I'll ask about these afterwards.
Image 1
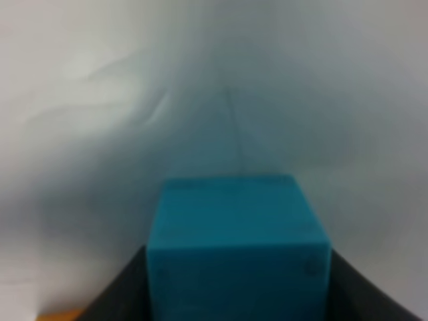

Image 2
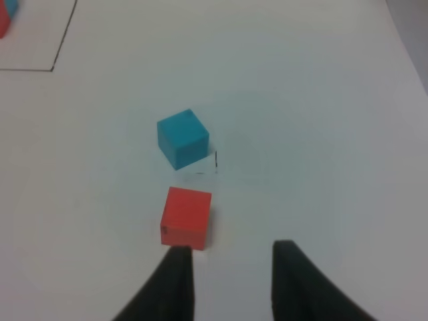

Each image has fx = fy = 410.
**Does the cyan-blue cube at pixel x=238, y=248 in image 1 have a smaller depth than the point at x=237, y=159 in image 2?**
yep

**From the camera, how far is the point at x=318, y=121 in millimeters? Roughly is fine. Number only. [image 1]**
138

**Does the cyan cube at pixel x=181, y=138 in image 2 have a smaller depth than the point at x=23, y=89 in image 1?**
nope

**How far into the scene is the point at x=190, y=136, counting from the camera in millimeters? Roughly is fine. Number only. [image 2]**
418

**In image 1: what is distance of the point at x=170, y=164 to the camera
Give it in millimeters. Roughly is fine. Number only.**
139

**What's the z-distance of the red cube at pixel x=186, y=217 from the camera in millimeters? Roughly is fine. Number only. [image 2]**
361

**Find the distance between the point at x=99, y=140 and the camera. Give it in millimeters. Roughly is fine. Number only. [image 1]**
135

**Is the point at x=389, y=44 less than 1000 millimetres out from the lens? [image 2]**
yep

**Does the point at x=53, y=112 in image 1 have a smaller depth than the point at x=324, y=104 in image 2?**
yep

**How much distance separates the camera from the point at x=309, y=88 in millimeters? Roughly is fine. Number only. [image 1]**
134

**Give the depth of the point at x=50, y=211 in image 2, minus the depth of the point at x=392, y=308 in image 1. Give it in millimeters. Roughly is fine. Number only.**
302

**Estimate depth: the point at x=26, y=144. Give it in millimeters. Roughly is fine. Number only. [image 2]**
449

